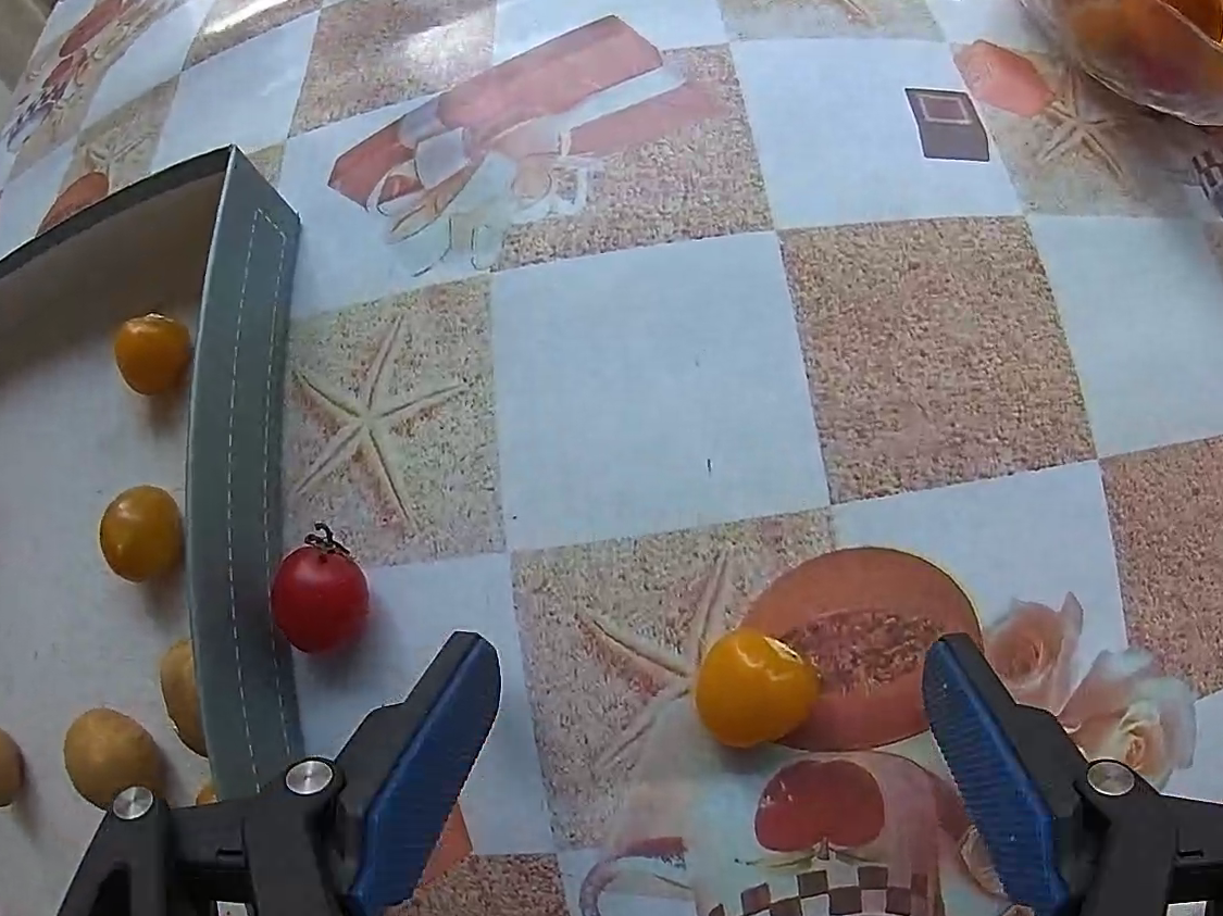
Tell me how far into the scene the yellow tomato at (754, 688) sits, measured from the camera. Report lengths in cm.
Approximately 11.1 cm
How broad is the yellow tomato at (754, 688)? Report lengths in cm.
Approximately 2.1 cm
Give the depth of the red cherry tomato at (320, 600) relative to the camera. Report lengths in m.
Approximately 0.113 m
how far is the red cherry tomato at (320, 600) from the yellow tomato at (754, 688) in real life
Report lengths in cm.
Approximately 8.4 cm
